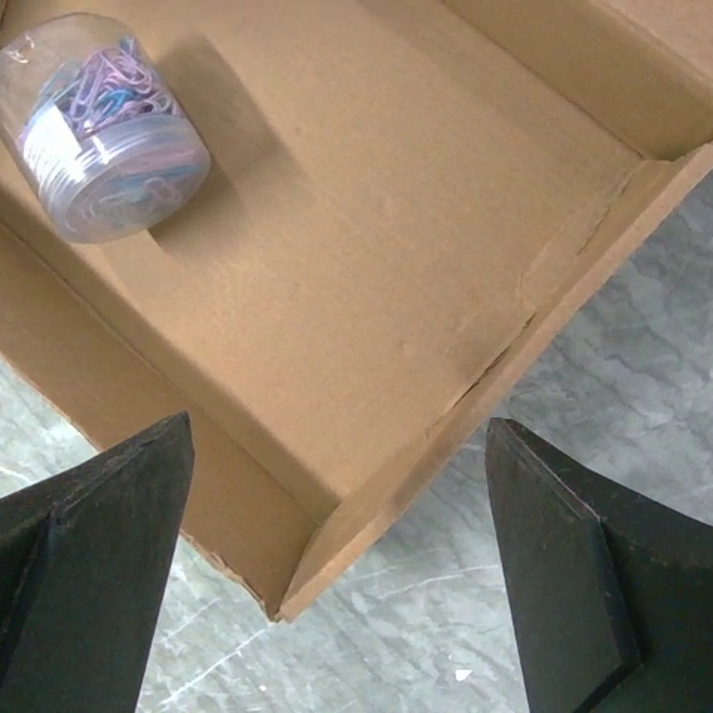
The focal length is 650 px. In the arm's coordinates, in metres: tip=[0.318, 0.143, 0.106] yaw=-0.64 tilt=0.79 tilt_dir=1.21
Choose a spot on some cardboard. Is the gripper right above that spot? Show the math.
Cardboard: at (464, 141)
Spot straight below the gripper: (417, 376)
Error right in the image ≈ 0.016 m
Error up in the image ≈ 0.084 m
Image right, in the arm's axes = (cos(yaw), sin(yaw)) = (cos(-0.64), sin(-0.64)) = (0.802, -0.597)
Image up, in the arm's axes = (-sin(yaw), cos(yaw)) = (0.597, 0.802)
Move = error right · image right + error up · image up = 0.016 · (0.802, -0.597) + 0.084 · (0.597, 0.802) = (0.063, 0.058) m
New position = tip + move = (0.318, 0.143) + (0.063, 0.058) = (0.381, 0.201) m
Length of the move = √(0.063² + 0.058²) = 0.086 m
Lined up (within 0.02 m)? 0.086 ≥ 0.02, so no
